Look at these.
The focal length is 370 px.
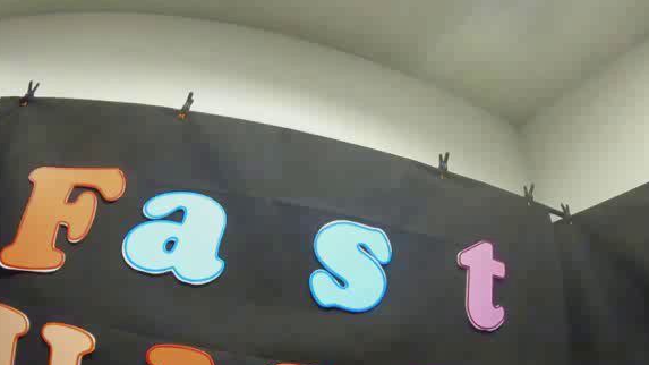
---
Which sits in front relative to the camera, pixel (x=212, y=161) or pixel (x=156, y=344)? pixel (x=156, y=344)
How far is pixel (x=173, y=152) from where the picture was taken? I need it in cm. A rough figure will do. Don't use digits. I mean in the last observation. eighty-two centimetres
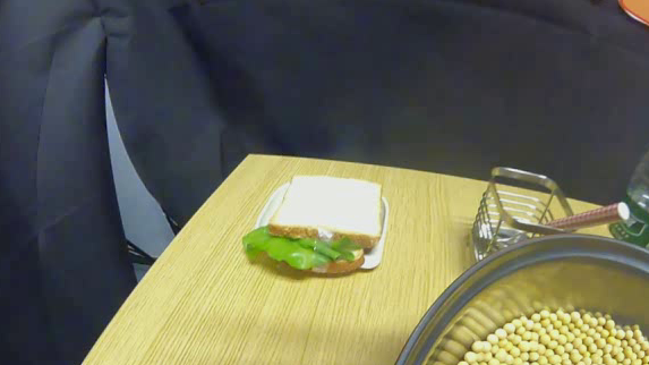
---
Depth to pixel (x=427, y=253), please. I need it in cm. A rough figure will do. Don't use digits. thirty-one centimetres
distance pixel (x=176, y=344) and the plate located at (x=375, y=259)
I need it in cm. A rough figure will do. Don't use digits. eighteen centimetres
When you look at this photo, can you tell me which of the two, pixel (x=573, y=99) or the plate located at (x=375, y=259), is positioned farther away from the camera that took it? pixel (x=573, y=99)
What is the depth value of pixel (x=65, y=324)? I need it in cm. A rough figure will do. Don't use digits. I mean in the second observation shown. fifty centimetres
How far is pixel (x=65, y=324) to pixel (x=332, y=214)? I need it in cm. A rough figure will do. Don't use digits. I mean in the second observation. fifty-nine centimetres
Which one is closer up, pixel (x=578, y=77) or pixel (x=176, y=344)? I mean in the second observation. pixel (x=176, y=344)
